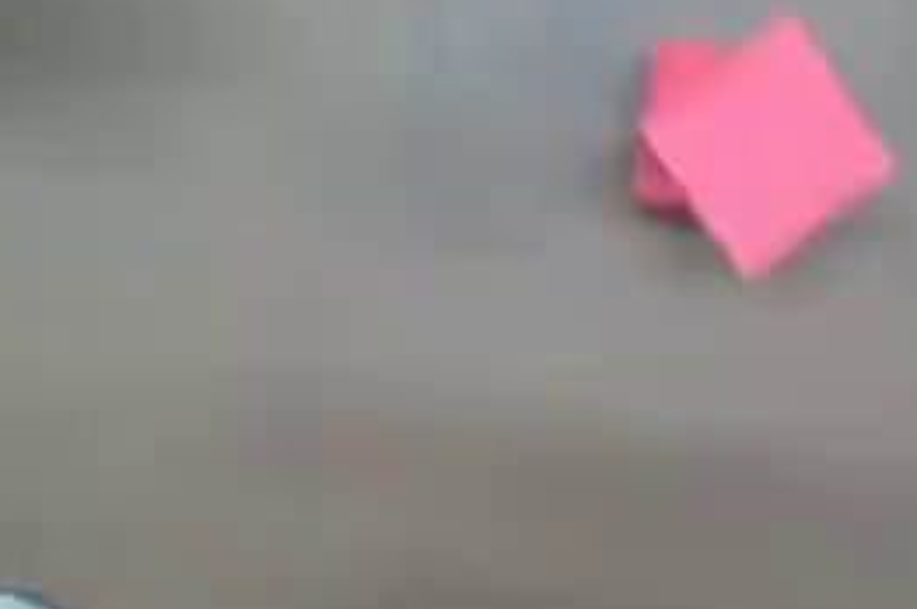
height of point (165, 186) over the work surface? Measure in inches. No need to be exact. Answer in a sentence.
Relative to the work surface, the height of point (165, 186) is 0 in.

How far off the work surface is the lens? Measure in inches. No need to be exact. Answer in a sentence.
The lens's height over the work surface is 22 in.

